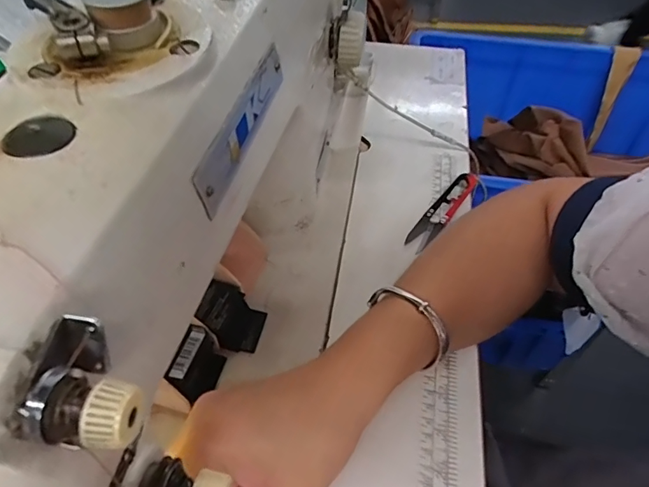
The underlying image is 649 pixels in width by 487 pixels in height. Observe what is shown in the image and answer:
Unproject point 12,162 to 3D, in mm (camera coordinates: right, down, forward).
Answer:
(-94, -24, 142)

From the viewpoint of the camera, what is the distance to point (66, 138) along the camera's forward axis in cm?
15.1

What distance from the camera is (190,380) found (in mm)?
299

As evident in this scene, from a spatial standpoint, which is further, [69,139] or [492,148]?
[492,148]

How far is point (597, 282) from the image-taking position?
307 millimetres

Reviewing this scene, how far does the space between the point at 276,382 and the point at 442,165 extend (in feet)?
1.000

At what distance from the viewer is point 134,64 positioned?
0.582 ft

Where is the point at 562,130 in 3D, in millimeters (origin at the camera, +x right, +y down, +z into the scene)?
(314, -149, 625)

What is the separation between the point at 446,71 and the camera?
23.81 inches

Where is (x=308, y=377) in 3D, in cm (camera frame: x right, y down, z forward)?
(-0.9, 7.4, 26.0)

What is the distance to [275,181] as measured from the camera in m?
0.377

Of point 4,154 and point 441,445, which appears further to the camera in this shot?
point 441,445

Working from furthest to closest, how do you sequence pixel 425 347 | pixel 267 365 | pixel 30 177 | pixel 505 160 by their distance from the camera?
pixel 505 160, pixel 267 365, pixel 425 347, pixel 30 177

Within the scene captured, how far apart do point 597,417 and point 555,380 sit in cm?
10.6

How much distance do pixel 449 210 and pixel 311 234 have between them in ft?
0.419

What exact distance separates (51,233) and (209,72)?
9.3 cm

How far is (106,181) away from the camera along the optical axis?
0.146 metres

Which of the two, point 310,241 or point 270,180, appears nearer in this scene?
point 270,180

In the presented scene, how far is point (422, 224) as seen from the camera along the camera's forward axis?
42.5 centimetres

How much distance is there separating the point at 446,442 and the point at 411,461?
0.089ft

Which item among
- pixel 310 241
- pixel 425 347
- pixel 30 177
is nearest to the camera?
pixel 30 177

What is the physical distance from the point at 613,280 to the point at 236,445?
247 mm

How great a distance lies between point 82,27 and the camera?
0.552ft
